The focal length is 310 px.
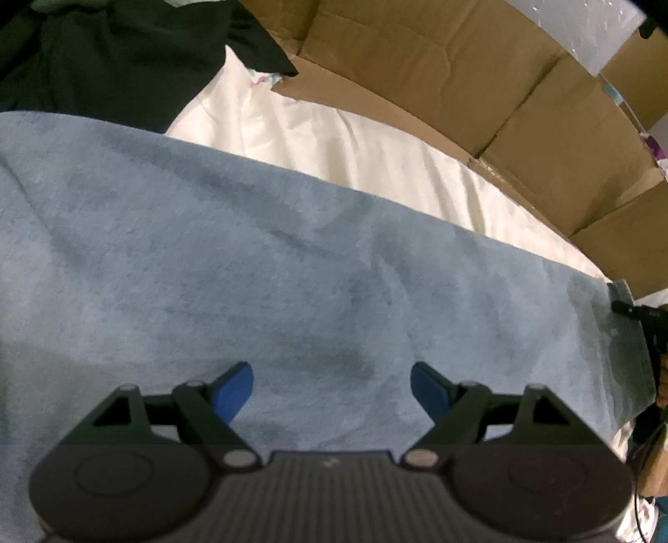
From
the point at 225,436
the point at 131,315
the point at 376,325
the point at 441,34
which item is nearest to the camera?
the point at 225,436

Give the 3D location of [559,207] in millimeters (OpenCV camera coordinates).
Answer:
(349, -134, 387)

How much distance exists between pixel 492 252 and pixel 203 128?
0.785 ft

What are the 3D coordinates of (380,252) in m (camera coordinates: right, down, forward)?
(0.027, -0.025, 0.193)

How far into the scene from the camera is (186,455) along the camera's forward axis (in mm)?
56

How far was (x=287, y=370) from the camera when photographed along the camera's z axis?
14.7 cm

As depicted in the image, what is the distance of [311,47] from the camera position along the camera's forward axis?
1.130ft

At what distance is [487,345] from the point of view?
0.646 ft

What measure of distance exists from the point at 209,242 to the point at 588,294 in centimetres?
39.0

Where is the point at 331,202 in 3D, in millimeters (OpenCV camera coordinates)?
(-3, -57, 193)

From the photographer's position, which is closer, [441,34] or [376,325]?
[376,325]

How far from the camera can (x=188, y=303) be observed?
141 mm

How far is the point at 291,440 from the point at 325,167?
0.188 m

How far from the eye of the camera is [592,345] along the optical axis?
0.251 metres

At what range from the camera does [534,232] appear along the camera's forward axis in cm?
33.2

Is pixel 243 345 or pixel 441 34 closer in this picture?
pixel 243 345

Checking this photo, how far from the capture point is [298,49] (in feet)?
1.157

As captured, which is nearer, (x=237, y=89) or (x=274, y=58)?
(x=237, y=89)

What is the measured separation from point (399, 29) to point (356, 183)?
0.877 ft

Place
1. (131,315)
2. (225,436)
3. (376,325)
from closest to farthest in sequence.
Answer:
(225,436)
(131,315)
(376,325)

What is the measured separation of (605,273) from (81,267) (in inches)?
26.15

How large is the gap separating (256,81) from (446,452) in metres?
0.331

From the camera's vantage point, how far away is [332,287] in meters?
0.172
